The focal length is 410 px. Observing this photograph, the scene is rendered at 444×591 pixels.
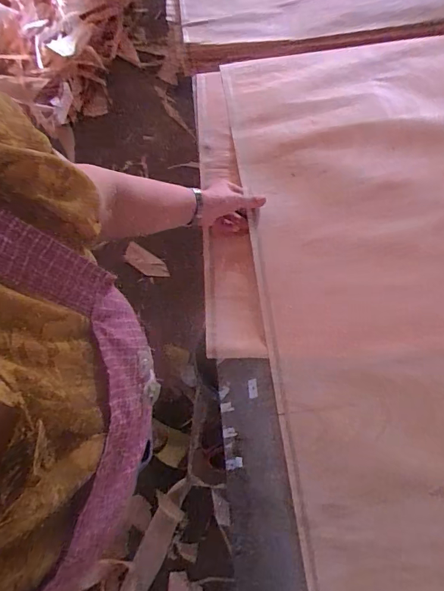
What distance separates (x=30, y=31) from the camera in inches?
65.77

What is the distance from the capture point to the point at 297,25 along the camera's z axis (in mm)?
1306

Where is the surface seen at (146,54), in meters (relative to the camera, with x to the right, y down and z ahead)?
(-0.322, -1.033, 1.748)

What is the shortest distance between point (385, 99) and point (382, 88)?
0.106ft

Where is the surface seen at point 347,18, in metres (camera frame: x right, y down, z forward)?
(0.402, -0.884, 1.303)

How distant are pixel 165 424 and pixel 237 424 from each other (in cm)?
76.0

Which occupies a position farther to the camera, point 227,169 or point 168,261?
point 168,261

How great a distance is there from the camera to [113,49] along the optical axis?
172.9cm

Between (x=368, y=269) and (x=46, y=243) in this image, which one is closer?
(x=46, y=243)

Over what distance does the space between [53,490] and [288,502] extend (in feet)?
1.51

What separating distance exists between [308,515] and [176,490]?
0.81 meters

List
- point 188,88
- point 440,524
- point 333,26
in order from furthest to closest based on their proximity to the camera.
point 188,88 > point 333,26 > point 440,524

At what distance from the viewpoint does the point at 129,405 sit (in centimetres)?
31.4

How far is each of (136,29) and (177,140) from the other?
518mm

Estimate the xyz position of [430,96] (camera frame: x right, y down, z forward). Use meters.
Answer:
(0.401, -0.384, 0.786)

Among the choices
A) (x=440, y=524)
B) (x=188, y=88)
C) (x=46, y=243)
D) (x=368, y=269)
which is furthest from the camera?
(x=188, y=88)

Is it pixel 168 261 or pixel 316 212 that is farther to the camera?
pixel 168 261

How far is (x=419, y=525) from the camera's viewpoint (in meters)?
0.58

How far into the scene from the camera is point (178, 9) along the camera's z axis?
1.37 m

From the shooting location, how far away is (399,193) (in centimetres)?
71.8

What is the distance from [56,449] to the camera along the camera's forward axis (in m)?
0.25

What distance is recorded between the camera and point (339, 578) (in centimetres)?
56.9

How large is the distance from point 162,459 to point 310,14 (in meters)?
1.50
